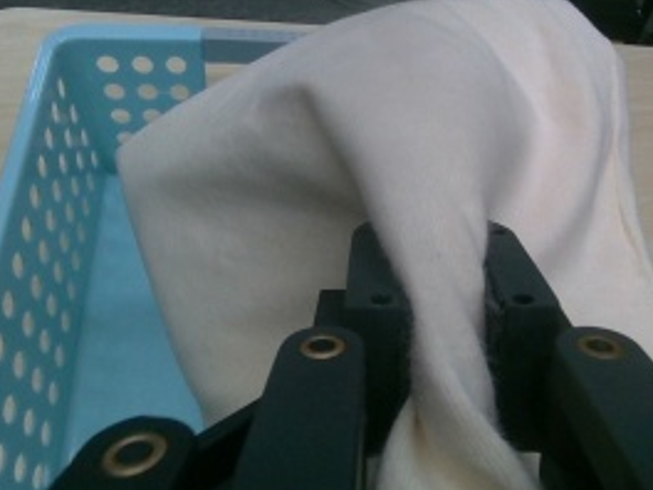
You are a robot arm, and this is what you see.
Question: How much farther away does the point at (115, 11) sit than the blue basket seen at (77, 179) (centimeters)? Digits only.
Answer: 117.8

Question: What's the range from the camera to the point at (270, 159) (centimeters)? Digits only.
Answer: 13.0

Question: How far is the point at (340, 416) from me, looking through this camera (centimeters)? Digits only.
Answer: 6.0

